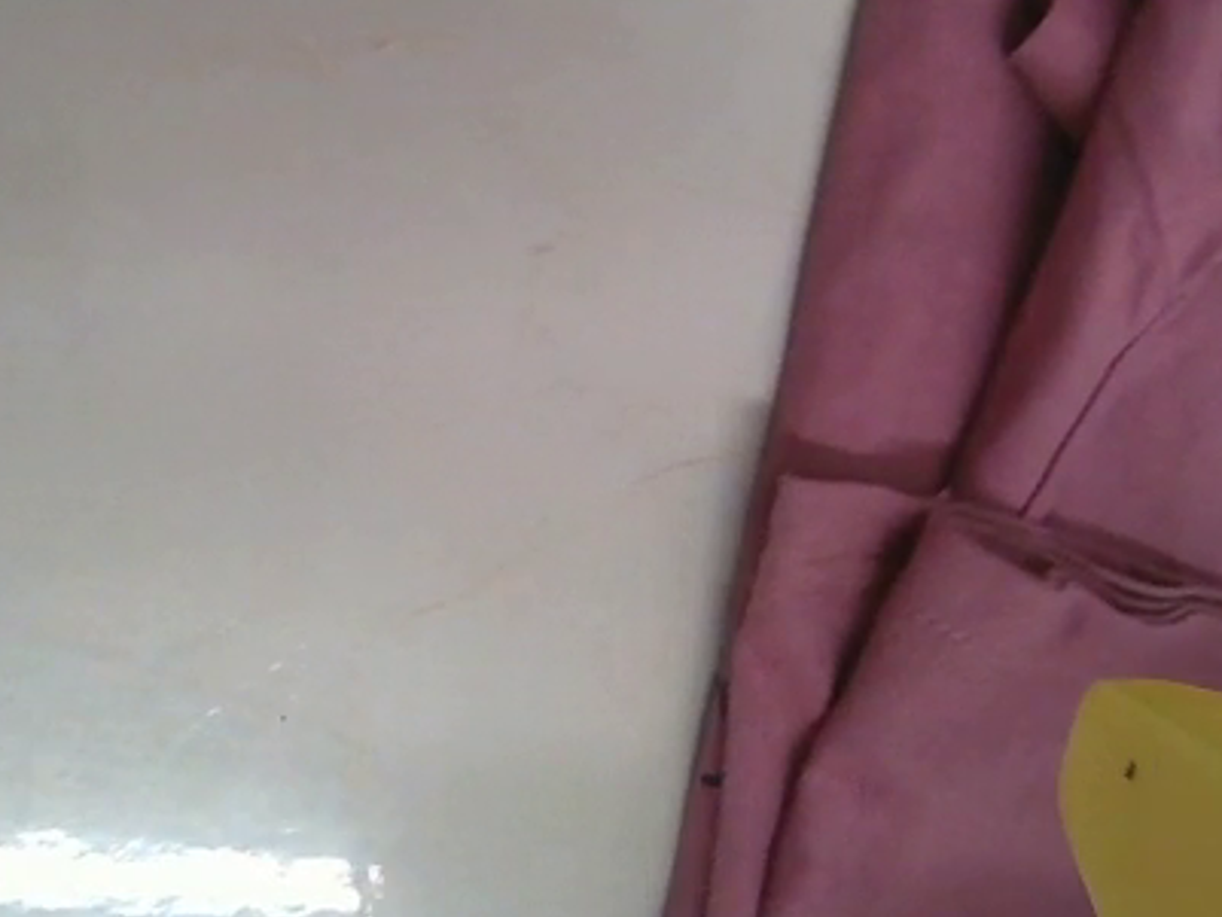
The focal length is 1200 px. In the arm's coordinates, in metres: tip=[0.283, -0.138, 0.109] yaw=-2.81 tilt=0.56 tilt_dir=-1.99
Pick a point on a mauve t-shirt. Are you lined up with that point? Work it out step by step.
Mauve t-shirt: at (1116, 272)
Spot straight below the gripper: (220, 510)
Offset right in the image ≈ 0.165 m
Offset up in the image ≈ 0.031 m
Image right, in the arm's axes = (cos(yaw), sin(yaw)) = (cos(-2.81), sin(-2.81)) = (-0.946, -0.326)
Image up, in the arm's axes = (-sin(yaw), cos(yaw)) = (0.326, -0.946)
Move = offset right × image right + offset up × image up = 0.165 × (-0.946, -0.326) + 0.031 × (0.326, -0.946) = (-0.146, -0.083) m
Target = tip + move = (0.283, -0.138) + (-0.146, -0.083) = (0.137, -0.221) m
Length of the move = √((-0.146)² + (-0.083)²) = 0.168 m
Lined up (within 0.02 m)? 0.168 ≥ 0.02, so no
